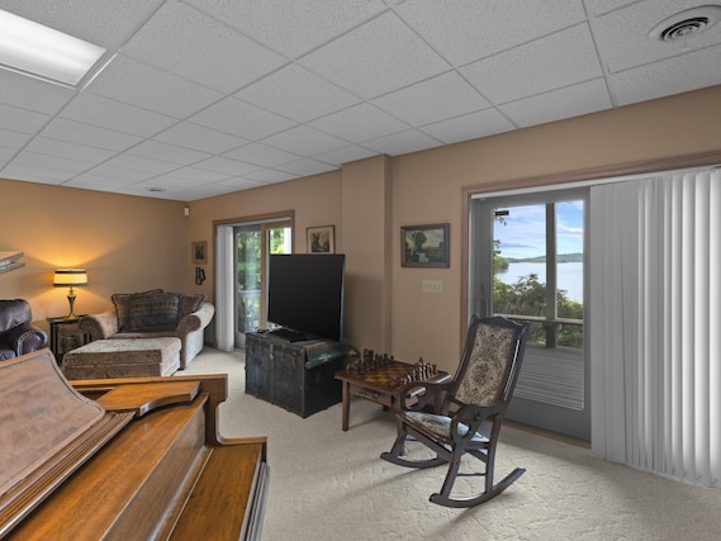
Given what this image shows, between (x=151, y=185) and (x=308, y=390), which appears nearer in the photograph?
(x=308, y=390)

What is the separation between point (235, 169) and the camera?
4202 millimetres

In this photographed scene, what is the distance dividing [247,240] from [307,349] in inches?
113

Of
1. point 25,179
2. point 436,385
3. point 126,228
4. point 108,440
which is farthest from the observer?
point 126,228

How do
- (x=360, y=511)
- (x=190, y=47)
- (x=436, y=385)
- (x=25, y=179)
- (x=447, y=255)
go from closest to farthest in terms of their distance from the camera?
(x=190, y=47), (x=360, y=511), (x=436, y=385), (x=447, y=255), (x=25, y=179)

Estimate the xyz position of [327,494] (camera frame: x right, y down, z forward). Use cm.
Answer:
(-20, 134, 227)

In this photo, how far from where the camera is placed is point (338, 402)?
3695mm

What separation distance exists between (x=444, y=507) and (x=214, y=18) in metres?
2.68

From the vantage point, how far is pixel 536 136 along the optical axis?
2897 mm

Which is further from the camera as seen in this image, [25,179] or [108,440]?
[25,179]

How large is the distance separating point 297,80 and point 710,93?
2.42 metres

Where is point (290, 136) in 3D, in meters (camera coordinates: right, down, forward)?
(-0.57, -1.09, 3.10)

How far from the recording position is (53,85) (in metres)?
2.18

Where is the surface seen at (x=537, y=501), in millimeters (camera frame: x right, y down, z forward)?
(1020, 1328, 2212)

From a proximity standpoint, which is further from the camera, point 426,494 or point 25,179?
point 25,179

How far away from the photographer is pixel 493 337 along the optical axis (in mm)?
2609

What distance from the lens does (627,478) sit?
243 centimetres

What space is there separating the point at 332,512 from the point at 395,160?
2.93 metres

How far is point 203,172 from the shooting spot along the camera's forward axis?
435cm

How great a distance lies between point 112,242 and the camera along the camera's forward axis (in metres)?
5.59

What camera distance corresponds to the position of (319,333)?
11.8ft

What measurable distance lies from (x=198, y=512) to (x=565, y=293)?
283 cm

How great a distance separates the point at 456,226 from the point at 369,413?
1.85 metres
